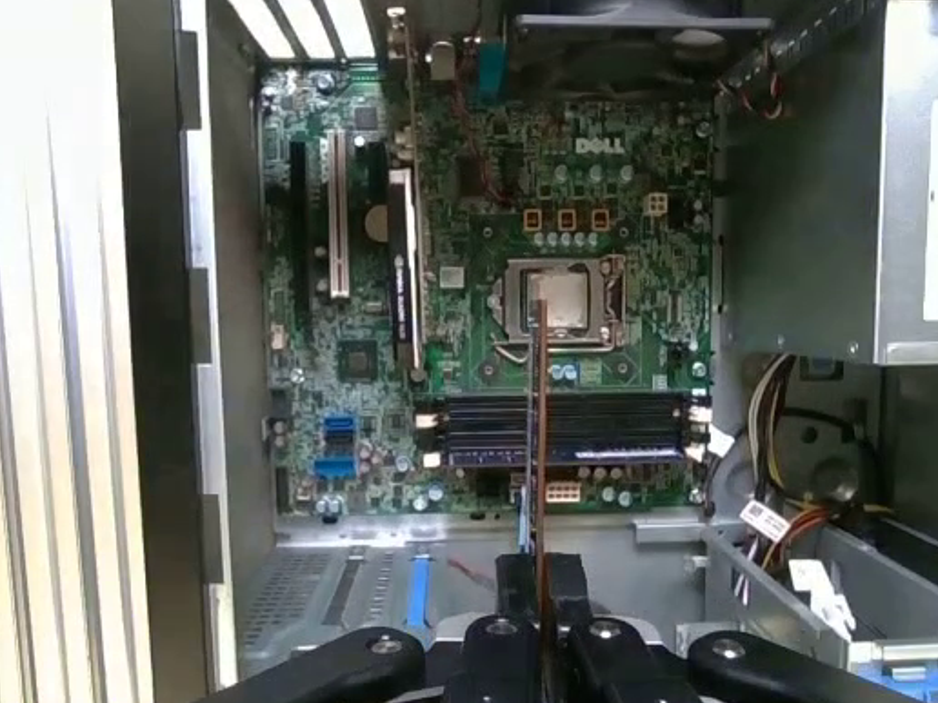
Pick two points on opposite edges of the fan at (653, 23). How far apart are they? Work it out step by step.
Actual size ≈ 9.1 cm
Endpoints: (509, 19), (770, 28)
Size in pixels = √((770 − 509)² + (28 − 19)²) = 261 px
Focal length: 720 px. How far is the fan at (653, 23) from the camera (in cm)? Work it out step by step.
Distance from the camera = focal length × actual size ÷ size in pixels = 720 × 9.1 ÷ 261 = 25.1 cm
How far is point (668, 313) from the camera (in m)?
0.400
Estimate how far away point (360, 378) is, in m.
0.396
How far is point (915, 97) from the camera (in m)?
0.253
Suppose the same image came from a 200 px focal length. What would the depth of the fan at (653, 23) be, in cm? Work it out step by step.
Distance from the camera = focal length × actual size ÷ size in pixels = 200 × 9.1 ÷ 261 = 7.0 cm
